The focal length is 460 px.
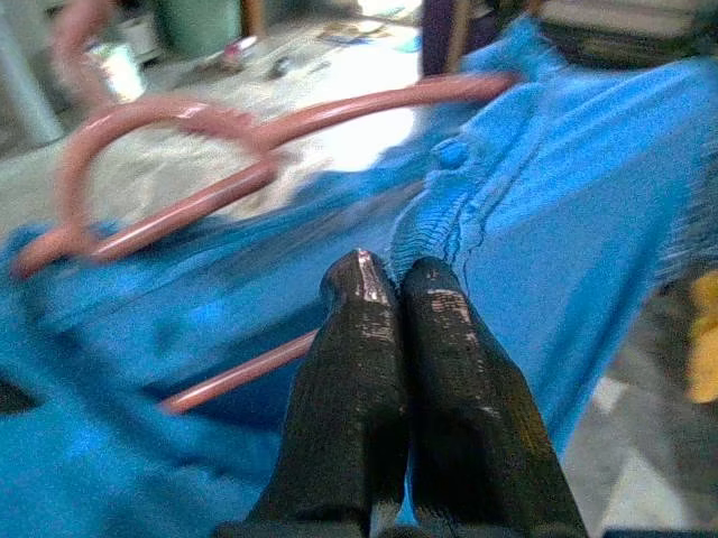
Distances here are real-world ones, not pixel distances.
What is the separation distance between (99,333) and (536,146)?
148mm

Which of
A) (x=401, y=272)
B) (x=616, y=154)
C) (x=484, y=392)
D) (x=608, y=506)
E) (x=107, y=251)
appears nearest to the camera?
(x=484, y=392)

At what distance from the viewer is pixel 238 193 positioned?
0.590ft

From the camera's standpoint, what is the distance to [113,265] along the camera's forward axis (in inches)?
5.80

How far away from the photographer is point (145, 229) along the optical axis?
142mm

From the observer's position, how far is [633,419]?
2.972 ft

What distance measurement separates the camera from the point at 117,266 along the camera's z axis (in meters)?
0.148

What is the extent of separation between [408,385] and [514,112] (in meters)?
0.086

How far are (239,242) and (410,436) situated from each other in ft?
0.352

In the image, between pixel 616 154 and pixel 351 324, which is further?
pixel 616 154

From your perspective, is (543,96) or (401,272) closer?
(401,272)

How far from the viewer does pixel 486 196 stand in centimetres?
11.1

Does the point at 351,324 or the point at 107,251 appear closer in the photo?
the point at 351,324

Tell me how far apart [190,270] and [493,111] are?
0.340 ft

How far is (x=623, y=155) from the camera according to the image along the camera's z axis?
11.9 centimetres

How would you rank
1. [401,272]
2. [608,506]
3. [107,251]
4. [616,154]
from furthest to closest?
[608,506] → [107,251] → [616,154] → [401,272]

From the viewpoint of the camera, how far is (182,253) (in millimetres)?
147

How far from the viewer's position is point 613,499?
2.665 ft

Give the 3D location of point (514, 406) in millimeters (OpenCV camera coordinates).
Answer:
(20, 19, 59)

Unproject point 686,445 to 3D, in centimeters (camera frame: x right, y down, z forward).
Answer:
(63.7, 35.5, 87.8)

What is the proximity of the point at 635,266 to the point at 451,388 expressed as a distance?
0.350 ft

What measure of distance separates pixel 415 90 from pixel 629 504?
3.075 feet

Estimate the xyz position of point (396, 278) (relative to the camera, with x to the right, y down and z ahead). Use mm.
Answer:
(8, 3, 93)
